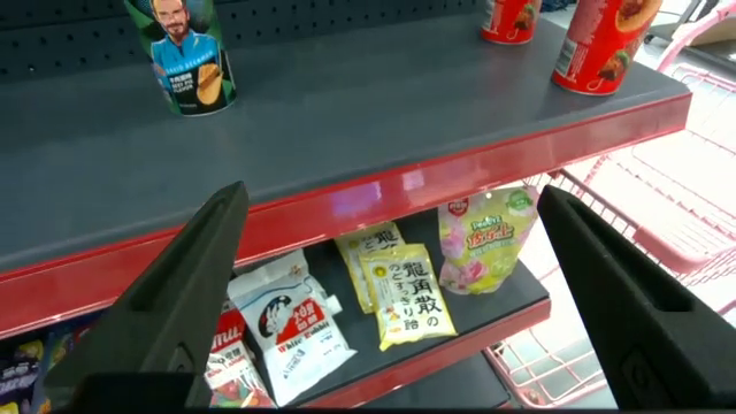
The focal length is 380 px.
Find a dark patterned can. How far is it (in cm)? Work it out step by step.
Location: (520, 24)
Opposite edges: (484, 22), (536, 22)
Span in pixels = 536 - 484 = 52 px
Actual span ≈ 6.2 cm
Distance from the camera = focal length · actual span / span in pixels = 380 · 6.2 / 52 = 45.3 cm
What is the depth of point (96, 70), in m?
0.435
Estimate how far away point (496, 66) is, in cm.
42.6
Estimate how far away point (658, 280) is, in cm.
8.7
